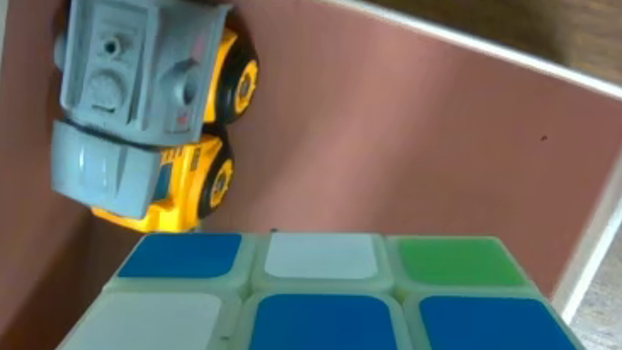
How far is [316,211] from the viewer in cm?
25.4

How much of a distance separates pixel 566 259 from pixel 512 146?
2.19 inches

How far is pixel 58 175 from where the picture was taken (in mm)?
199

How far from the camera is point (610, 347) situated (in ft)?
0.801

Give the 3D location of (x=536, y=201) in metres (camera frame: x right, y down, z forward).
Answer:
(0.096, 0.011, 0.236)

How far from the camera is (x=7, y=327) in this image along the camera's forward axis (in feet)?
0.767

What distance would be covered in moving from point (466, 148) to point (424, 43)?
47mm

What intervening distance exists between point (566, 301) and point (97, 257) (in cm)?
22.4

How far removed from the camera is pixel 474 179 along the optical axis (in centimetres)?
23.8

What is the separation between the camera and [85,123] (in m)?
0.192

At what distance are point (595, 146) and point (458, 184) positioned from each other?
5.7cm

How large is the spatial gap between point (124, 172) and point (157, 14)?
0.180 ft

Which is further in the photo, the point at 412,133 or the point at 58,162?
the point at 412,133

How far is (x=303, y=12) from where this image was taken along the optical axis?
23.5 centimetres

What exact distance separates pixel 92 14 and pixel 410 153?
136 millimetres

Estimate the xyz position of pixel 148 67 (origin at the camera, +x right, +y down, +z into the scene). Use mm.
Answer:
(-52, -35, 180)

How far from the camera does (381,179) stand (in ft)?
0.803

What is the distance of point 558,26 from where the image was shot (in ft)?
0.722

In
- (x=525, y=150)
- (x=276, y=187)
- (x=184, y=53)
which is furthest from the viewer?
(x=276, y=187)

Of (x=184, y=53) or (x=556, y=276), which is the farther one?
(x=556, y=276)

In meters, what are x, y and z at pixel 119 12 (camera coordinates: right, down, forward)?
(-0.061, -0.052, 0.178)

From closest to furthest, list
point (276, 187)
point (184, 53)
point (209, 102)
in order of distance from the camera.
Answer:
1. point (184, 53)
2. point (209, 102)
3. point (276, 187)
